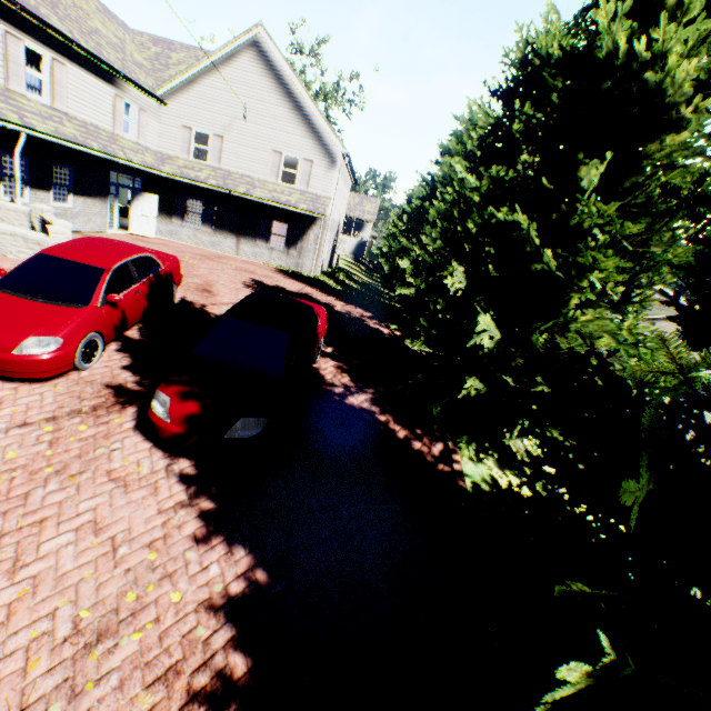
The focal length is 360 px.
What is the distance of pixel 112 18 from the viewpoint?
1995 cm

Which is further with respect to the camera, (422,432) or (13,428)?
(422,432)

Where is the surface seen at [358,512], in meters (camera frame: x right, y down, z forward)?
(0.04, 2.33, 5.26)

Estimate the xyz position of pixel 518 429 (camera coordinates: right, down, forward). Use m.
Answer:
(3.01, 1.37, 6.57)

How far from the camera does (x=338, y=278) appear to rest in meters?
23.9

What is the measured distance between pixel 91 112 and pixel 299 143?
926cm

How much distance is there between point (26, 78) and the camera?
12.0m

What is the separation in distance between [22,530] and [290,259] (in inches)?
742

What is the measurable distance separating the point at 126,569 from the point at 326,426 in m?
3.65

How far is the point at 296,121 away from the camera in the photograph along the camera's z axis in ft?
62.3

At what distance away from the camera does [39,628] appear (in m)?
3.31

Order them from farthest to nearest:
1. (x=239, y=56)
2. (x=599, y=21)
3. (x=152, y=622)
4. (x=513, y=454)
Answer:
(x=239, y=56)
(x=513, y=454)
(x=599, y=21)
(x=152, y=622)

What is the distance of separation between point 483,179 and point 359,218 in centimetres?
5494

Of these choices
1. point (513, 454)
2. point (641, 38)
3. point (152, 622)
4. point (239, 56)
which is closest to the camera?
point (152, 622)

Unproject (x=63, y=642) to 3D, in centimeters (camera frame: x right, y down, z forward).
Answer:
(-268, 264, 326)

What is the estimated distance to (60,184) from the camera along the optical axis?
14367mm

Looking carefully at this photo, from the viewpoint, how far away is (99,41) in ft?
51.0

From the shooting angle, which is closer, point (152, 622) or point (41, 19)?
point (152, 622)

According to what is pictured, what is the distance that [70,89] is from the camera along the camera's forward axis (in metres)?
13.8

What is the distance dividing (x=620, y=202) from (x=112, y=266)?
9417 mm

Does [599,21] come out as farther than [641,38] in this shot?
Yes

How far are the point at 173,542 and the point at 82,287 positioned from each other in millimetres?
5076

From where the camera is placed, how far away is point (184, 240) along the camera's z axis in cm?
2114
